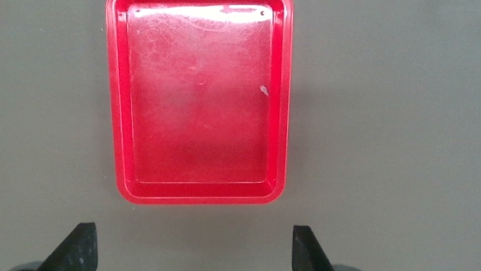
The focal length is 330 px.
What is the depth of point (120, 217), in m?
0.564
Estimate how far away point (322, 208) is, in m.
0.565
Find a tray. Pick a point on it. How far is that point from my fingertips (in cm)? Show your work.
Where the fingertips would meet: pixel (198, 233), depth ≈ 16.4 cm
Tray: pixel (199, 52), depth ≈ 50.7 cm
Forward = object depth − fingertip depth = 50.7 − 16.4 = 34.3 cm
Right of the fingertips ≈ -2.1 cm
Down from the fingertips ≈ -15.0 cm
Straight-line distance = √(forward² + right² + down²) = √(34.3² + (-2.1)² + (-15.0)²) = 37.5 cm
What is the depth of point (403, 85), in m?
0.523
